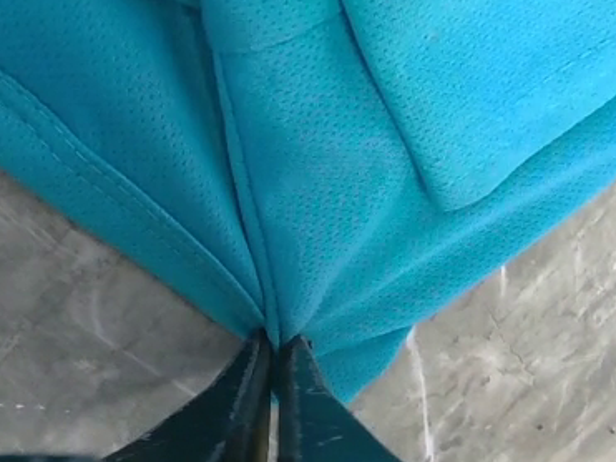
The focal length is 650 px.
Query: is the teal cloth at pixel <306, 186> further away than 5 cm from cam
Result: Yes.
Query: Depth estimate for point <281, 240>, please.
Result: 12.7 cm.
Query: What distance separates point <314, 118> from the camera?
Result: 11.6 cm.
Query: Could you figure out which of point <517, 363> and point <591, 62> is farther away?
Result: Point <517, 363>.
